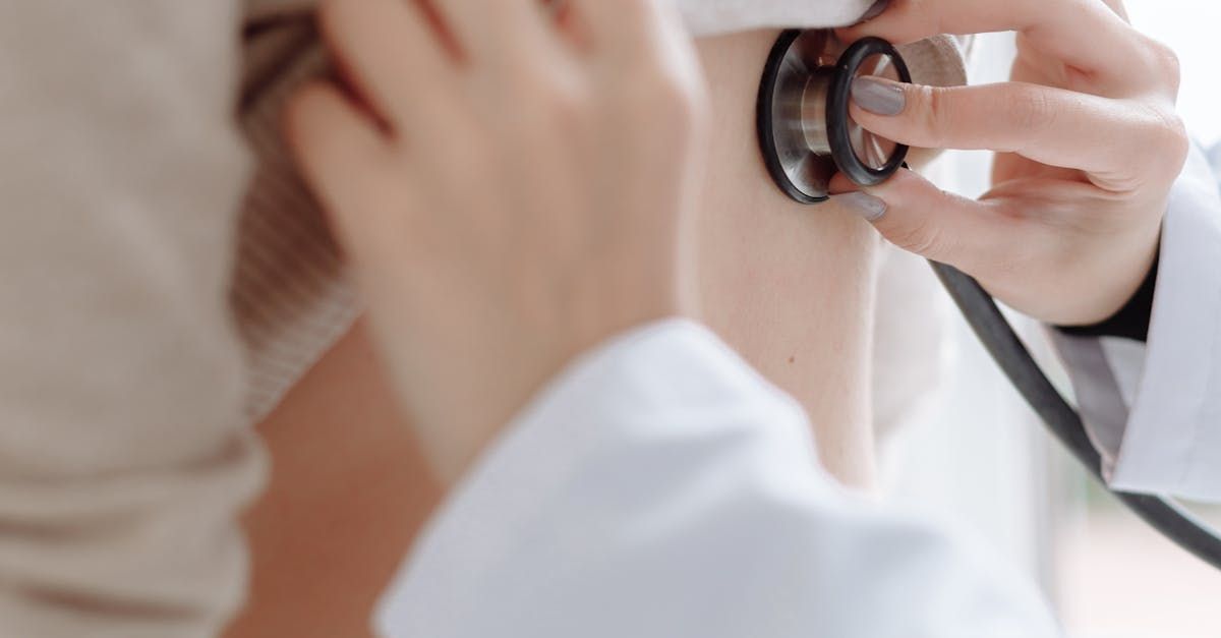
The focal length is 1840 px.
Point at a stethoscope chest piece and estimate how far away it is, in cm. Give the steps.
Location: (823, 114)
Edges: (819, 200), (825, 31)
Span in the image = √((825 − 819)² + (200 − 31)²) = 169 px
Actual span ≈ 4.3 cm
Distance from the camera = focal length × actual span / span in the image = 1840 × 4.3 / 169 = 46.8 cm
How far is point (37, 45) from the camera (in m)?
0.330
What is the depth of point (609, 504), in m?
0.349
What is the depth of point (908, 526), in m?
0.361
